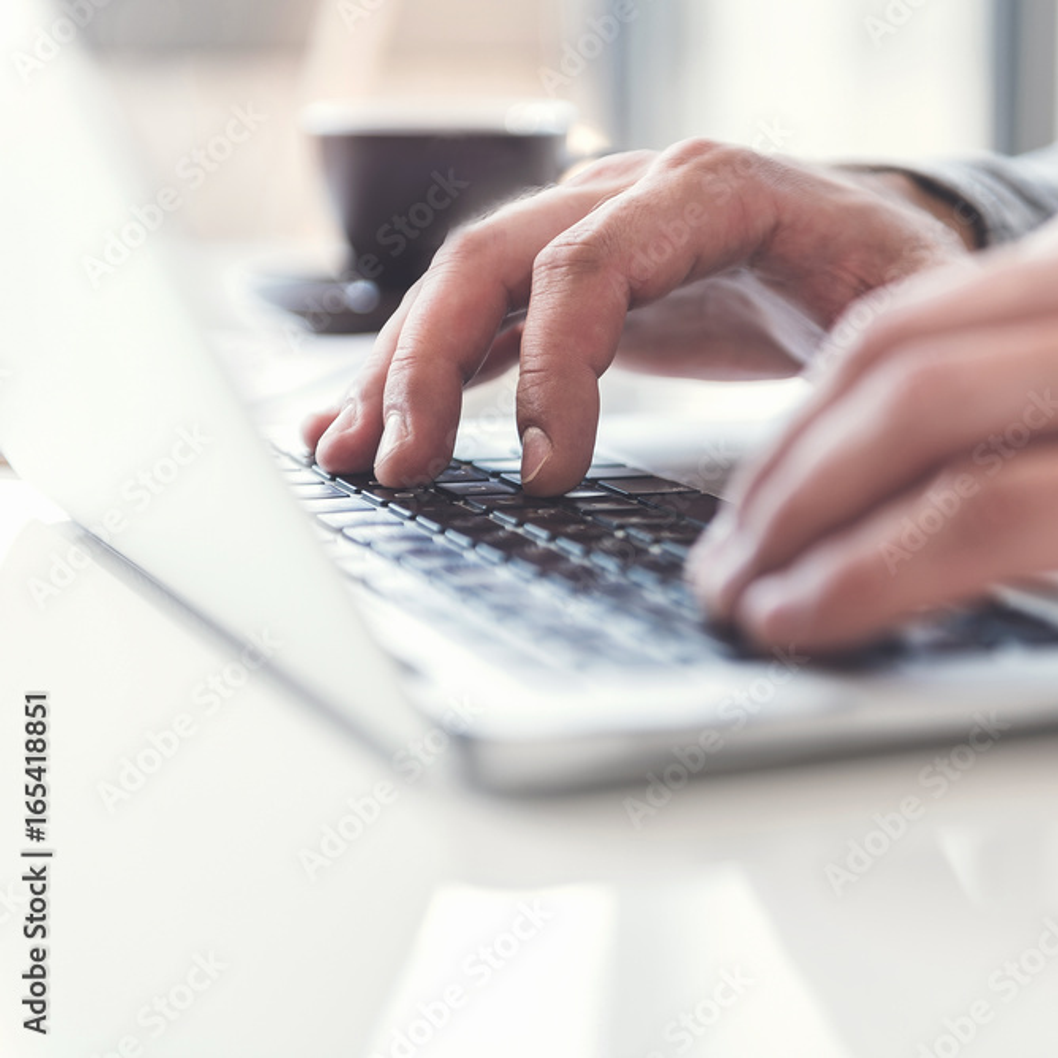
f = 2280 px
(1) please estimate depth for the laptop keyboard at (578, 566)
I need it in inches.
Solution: About 21.9 in from the camera.
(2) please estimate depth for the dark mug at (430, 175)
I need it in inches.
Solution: About 38.6 in from the camera.
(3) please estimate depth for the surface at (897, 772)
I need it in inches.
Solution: About 19.3 in from the camera.
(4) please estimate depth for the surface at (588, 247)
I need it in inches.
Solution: About 27.5 in from the camera.
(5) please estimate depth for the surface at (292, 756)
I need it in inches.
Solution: About 19.4 in from the camera.
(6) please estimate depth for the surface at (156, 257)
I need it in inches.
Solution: About 20.6 in from the camera.
